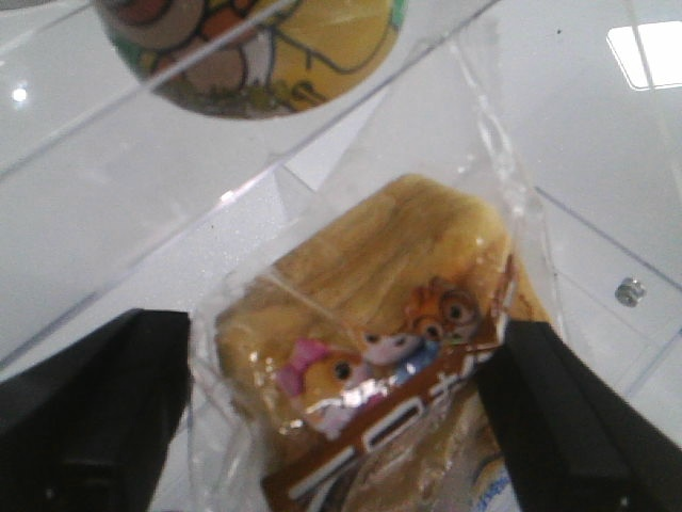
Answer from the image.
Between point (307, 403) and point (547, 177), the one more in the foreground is point (307, 403).
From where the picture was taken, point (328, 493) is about 0.090 m away.
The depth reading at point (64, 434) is 0.074 m.
